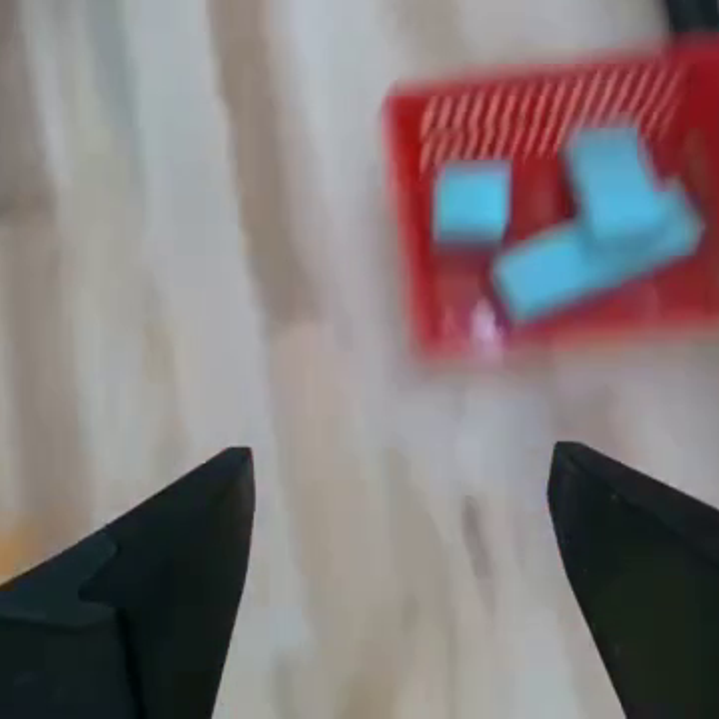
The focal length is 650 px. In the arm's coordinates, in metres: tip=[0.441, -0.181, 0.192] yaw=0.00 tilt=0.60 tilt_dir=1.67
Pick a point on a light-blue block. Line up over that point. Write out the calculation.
Light-blue block: pixel (474, 182)
Spot straight below the gripper: (395, 504)
Gap right in the image ≈ 0.035 m
Gap up in the image ≈ 0.131 m
Image right, in the arm's axes = (cos(yaw), sin(yaw)) = (cos(0.00), sin(0.00)) = (1.000, 0.000)
Image up, in the arm's axes = (-sin(yaw), cos(yaw)) = (0.000, 1.000)
Move = gap right · image right + gap up · image up = 0.035 · (1.000, 0.000) + 0.131 · (0.000, 1.000) = (0.035, 0.131) m
Goal = tip + move = (0.441, -0.181) + (0.035, 0.131) = (0.476, -0.050) m
Length of the move = √(0.035² + 0.131²) = 0.136 m
Lined up already (within 0.02 m)? 0.136 ≥ 0.02, so no
